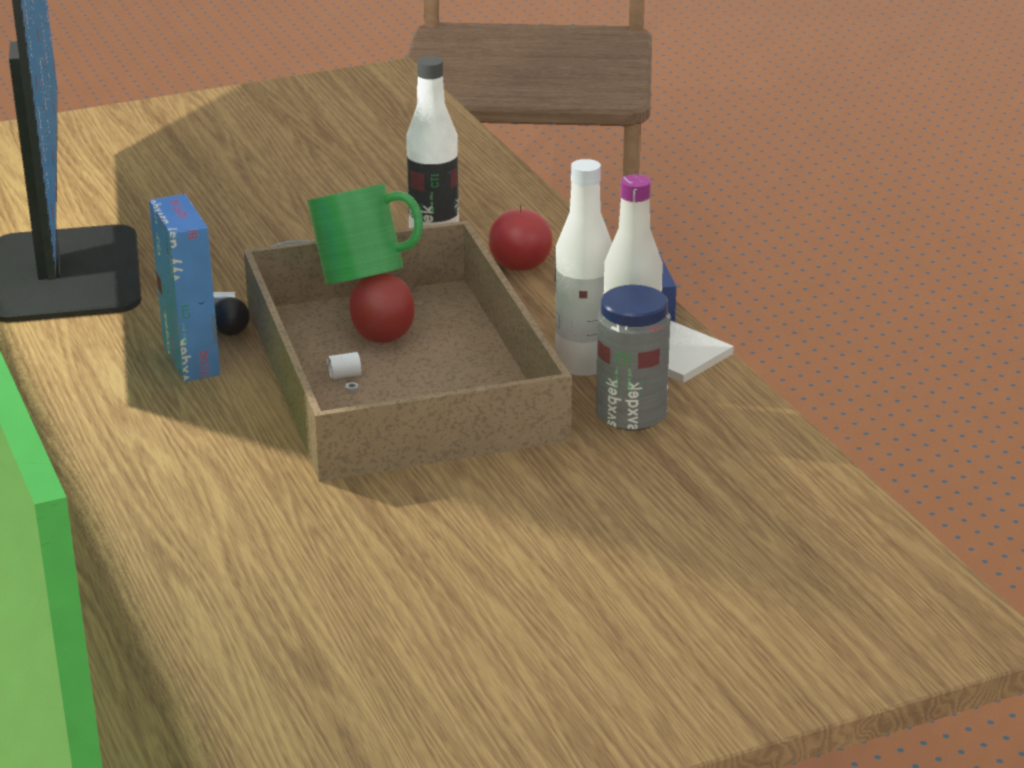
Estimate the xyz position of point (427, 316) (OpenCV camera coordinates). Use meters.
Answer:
(-0.095, -0.076, 2.305)

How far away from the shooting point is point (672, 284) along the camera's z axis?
7.446 feet

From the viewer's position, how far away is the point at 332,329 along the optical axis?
227.9 centimetres

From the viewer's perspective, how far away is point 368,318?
86.93 inches

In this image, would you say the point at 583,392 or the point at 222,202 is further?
the point at 222,202

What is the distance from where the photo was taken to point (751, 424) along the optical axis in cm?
210.3

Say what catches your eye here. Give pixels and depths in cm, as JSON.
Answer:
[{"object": "jar", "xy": [632, 357], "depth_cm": 204.4}, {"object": "bottle", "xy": [432, 149], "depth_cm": 238.6}]

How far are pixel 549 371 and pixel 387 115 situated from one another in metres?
0.845

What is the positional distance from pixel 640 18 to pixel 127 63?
1641mm

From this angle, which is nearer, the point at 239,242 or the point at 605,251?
the point at 605,251

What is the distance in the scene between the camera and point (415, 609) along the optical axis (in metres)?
1.828

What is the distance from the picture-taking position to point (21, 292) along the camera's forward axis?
234.5cm

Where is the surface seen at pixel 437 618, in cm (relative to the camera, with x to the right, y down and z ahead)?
(-6.6, 20.7, 181.6)

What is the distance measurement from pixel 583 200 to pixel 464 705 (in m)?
0.616

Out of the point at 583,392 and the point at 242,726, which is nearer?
the point at 242,726

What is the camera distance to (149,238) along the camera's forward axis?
98.02 inches

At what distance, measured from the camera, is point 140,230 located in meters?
2.509

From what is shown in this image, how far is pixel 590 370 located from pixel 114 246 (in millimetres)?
632
